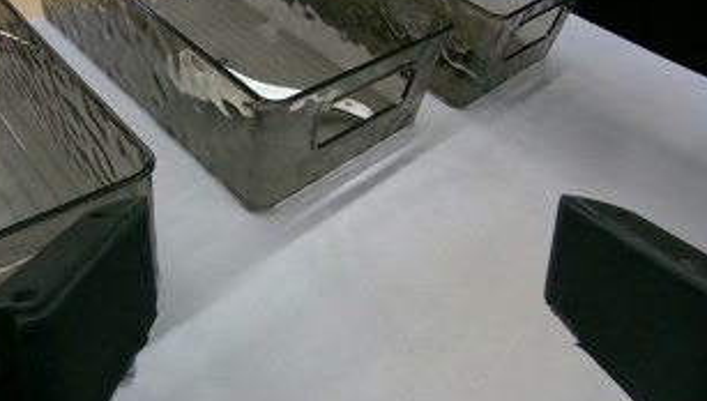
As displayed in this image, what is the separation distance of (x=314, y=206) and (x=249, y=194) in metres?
0.039

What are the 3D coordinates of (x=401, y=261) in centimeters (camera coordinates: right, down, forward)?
(2.5, 3.2, 27.1)

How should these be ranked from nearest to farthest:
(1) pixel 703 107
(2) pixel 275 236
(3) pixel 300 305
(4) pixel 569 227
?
(4) pixel 569 227, (3) pixel 300 305, (2) pixel 275 236, (1) pixel 703 107

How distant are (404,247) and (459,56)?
0.158 meters

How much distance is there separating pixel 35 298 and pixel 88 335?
0.036 ft

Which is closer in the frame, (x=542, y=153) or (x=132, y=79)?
(x=132, y=79)

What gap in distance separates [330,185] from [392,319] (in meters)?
0.090

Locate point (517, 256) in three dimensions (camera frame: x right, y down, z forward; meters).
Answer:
(0.092, 0.032, 0.292)

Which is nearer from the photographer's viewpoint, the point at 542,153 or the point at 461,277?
the point at 461,277

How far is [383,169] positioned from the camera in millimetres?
318

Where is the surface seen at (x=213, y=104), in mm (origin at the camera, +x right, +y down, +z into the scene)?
(-71, -48, 246)

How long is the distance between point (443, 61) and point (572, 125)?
11.7 cm

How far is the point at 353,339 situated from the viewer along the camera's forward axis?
0.234 meters

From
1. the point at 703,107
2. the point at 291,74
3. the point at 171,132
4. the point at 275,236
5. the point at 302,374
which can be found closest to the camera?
the point at 302,374

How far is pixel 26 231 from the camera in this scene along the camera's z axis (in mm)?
150

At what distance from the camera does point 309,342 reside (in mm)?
228

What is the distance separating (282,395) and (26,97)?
0.226m

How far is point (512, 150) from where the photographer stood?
0.359 meters

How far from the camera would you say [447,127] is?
0.362 metres

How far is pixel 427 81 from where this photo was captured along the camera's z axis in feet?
1.063

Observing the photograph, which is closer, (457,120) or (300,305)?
(300,305)

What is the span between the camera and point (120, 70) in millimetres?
304

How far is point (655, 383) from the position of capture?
0.078 metres
